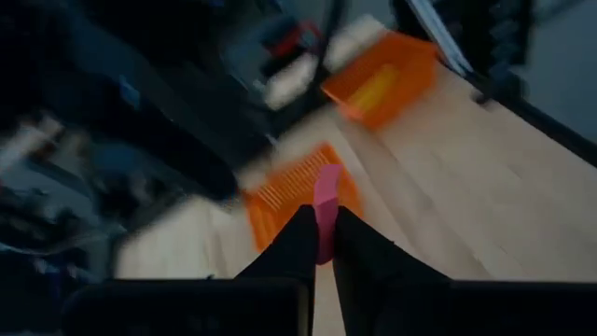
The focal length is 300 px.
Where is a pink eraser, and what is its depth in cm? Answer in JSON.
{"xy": [326, 186], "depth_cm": 10.1}
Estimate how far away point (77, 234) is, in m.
2.54
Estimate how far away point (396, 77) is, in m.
0.52
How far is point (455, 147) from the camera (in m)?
0.40
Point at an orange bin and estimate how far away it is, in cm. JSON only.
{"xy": [374, 103], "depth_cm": 45.6}
